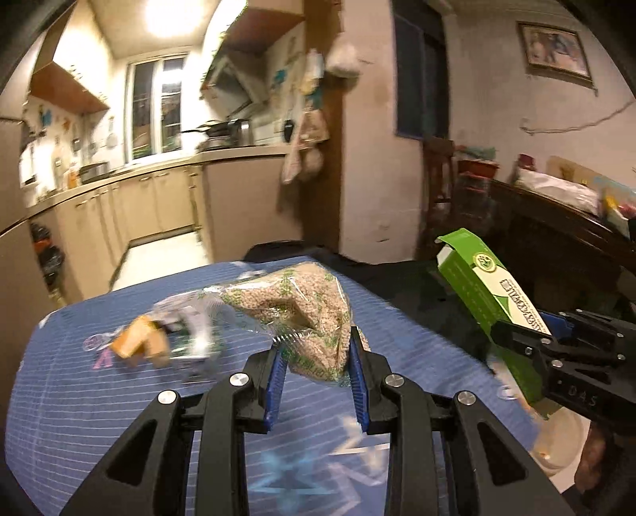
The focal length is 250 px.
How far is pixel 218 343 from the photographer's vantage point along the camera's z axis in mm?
286

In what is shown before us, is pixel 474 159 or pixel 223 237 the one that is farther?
pixel 474 159

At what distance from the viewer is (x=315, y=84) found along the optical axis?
0.850 m

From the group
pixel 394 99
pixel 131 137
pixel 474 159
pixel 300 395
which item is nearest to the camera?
pixel 300 395

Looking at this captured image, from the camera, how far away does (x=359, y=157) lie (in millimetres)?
1042

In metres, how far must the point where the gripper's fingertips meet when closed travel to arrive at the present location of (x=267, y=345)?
0.214

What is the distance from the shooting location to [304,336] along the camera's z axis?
99 mm

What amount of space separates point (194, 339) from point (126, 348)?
0.334 ft

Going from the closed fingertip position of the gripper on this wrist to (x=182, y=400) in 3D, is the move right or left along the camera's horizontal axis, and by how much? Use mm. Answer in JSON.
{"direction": "left", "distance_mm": 46}

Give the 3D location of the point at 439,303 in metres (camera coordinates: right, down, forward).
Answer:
(0.516, 0.140, 0.936)

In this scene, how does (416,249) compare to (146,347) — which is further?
(416,249)

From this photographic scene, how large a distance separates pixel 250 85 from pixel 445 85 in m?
1.478

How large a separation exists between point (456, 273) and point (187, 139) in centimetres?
313.6

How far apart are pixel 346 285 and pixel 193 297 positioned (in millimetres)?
350

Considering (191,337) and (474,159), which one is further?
(474,159)

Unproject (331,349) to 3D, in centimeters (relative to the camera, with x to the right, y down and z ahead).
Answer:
(0.6, 3.4, 10.0)

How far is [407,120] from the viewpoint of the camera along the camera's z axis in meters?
1.109

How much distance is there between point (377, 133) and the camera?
103.7cm

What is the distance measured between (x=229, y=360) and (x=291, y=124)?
4.433 ft

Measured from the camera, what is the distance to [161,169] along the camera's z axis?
1953mm

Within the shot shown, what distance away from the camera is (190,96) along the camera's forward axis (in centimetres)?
204.2

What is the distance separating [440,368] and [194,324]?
0.373 m

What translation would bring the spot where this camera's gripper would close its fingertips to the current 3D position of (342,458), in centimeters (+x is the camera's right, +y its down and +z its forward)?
(2.3, 14.1, 4.7)

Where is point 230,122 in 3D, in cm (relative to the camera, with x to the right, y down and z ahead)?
(-52.8, -89.9, 121.7)

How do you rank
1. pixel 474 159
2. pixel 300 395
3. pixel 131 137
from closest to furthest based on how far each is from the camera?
pixel 300 395, pixel 474 159, pixel 131 137

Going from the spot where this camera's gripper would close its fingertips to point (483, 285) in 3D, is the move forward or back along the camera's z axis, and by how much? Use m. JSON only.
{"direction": "forward", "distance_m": 0.021}

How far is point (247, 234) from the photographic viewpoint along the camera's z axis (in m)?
1.218
